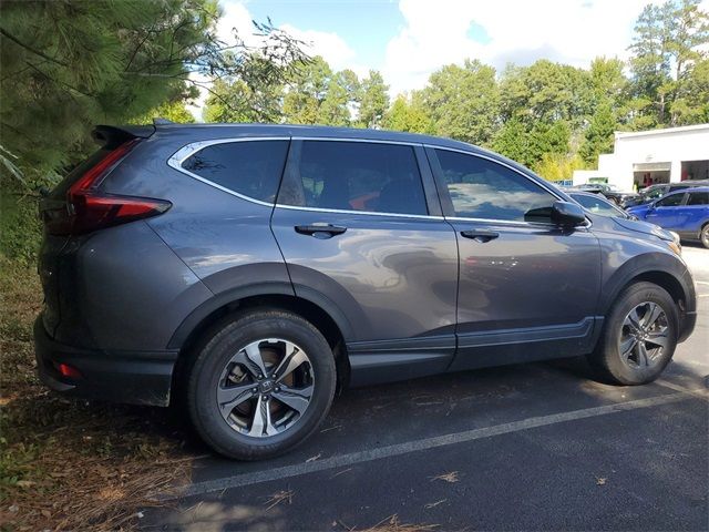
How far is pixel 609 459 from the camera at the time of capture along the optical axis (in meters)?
3.35

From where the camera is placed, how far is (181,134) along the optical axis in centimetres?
326

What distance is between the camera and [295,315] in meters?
3.31

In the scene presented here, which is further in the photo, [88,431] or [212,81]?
[212,81]

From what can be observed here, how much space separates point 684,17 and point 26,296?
232 feet

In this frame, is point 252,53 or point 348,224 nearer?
point 348,224

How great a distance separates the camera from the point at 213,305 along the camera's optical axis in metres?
3.07

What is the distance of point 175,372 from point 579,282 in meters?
2.77

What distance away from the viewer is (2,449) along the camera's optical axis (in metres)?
3.22

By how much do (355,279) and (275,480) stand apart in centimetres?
118

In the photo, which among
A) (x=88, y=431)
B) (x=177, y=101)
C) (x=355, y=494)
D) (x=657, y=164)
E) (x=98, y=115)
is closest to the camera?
(x=355, y=494)

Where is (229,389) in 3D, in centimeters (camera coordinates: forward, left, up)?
(317, 68, -67)

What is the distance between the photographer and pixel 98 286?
114 inches

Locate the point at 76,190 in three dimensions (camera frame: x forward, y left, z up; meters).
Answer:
(2.99, 1.42, 0.39)

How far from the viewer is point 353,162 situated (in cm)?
363

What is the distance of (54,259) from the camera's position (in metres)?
3.02

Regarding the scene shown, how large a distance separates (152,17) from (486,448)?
11.7 ft

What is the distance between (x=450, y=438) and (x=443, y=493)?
2.13 ft

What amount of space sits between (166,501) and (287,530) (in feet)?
2.14

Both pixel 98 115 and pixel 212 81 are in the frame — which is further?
pixel 212 81

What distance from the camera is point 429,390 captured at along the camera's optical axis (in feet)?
14.4

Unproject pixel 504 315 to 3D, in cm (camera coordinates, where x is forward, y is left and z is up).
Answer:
(388, -100, -33)

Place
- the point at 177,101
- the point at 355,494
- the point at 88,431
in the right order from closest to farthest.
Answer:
1. the point at 355,494
2. the point at 88,431
3. the point at 177,101
